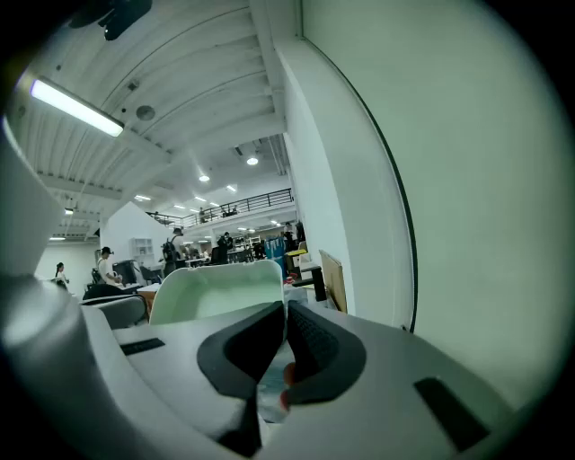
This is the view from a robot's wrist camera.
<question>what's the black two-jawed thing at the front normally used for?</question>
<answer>it's a gripper, used for grabbing and holding objects.</answer>
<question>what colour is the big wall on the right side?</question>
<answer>it's a pale, slightly greenish white.</answer>
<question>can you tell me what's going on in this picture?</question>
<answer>it's a fisheye view from a gripper with black jaws near a pale green tray-like object, in a big, bright indoor workspace with a few people in the background.</answer>
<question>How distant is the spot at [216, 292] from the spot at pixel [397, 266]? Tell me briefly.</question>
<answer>Just about 0.537 meters.</answer>
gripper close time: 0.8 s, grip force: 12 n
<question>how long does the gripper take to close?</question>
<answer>0.8 s</answer>
